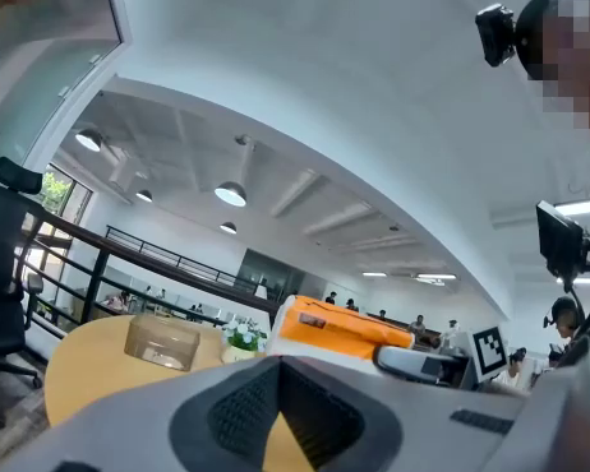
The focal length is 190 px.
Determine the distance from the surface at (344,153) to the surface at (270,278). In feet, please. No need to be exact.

15 ft

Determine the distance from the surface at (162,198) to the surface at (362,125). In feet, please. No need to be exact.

17 ft

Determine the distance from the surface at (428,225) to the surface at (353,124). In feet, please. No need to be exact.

4 ft

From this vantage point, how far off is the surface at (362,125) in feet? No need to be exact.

5 ft

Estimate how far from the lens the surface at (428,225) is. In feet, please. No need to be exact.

5 ft

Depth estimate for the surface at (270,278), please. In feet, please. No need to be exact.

18 ft

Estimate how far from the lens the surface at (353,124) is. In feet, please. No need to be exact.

5 ft

